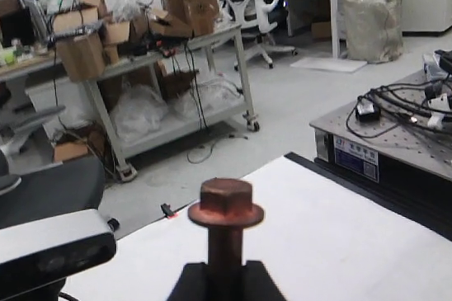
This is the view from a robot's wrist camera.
[INFO] closest between the copper bolt at x=227, y=211 and the cardboard box at x=80, y=53: the copper bolt
[INFO] the cardboard box at x=80, y=53 width: 21.5 cm
